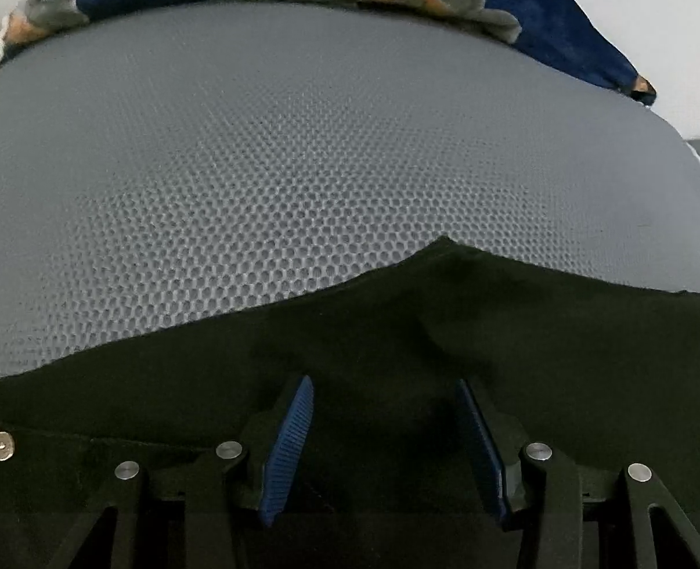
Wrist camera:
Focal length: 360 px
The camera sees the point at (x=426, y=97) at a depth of 238 millimeters.
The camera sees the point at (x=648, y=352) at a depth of 156 millimeters.
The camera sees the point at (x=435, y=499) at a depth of 109 millimeters.
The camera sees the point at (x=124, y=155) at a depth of 165 millimeters.
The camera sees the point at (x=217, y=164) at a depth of 171 millimeters.
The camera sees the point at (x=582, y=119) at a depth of 297 millimeters.
